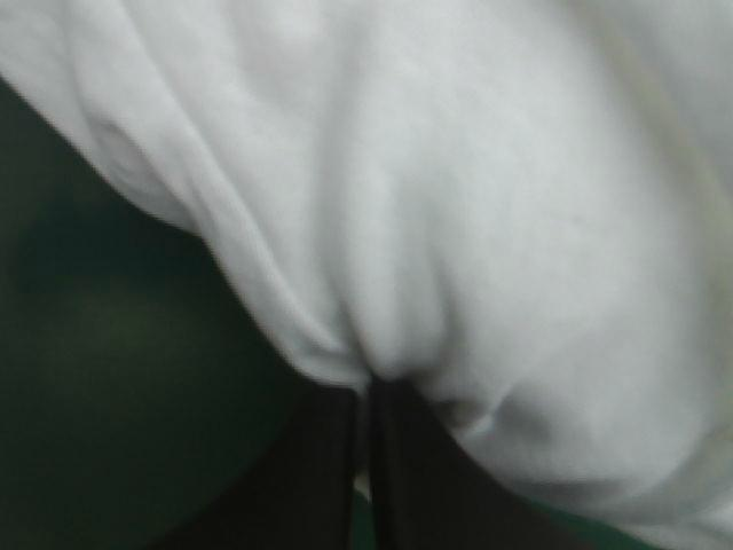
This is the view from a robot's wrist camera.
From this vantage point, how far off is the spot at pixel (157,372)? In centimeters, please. 11.1
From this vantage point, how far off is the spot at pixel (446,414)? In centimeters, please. 10.9
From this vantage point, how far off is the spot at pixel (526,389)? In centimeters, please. 10.7
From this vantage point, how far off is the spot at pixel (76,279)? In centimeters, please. 10.1
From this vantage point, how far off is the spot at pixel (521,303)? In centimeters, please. 10.3
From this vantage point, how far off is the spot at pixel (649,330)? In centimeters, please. 10.9
